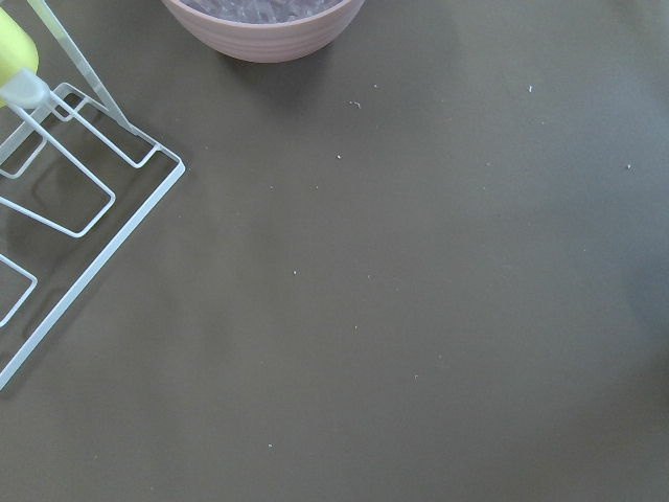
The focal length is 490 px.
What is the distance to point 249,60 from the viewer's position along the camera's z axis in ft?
1.32

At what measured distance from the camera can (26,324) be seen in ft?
1.21

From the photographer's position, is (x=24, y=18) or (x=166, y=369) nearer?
(x=166, y=369)

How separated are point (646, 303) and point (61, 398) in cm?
47.0

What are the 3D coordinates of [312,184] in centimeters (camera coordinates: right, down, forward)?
(-2.0, -5.9, 41.6)

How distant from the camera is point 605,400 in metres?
0.38

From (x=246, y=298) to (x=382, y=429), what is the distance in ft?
0.47

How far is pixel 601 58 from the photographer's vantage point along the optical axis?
47.0 centimetres

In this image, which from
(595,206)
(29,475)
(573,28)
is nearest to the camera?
(29,475)

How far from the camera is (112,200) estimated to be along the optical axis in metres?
0.39

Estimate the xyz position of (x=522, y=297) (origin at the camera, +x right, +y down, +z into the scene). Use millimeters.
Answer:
(154, 36, 401)

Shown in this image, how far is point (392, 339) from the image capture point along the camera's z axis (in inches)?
15.15

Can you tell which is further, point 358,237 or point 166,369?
point 358,237

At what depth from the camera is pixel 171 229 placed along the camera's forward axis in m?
0.40

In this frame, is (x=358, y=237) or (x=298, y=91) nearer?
(x=358, y=237)

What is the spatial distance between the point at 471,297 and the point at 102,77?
1.223ft

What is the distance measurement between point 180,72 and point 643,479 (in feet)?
1.66

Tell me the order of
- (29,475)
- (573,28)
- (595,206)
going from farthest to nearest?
1. (573,28)
2. (595,206)
3. (29,475)

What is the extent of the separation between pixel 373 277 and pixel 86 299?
227 mm

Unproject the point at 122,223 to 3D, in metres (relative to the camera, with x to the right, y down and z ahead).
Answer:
(-0.173, -0.025, 0.396)

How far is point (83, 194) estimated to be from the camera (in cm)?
40.0

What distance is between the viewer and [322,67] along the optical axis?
44.8 cm

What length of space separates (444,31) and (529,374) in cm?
32.3
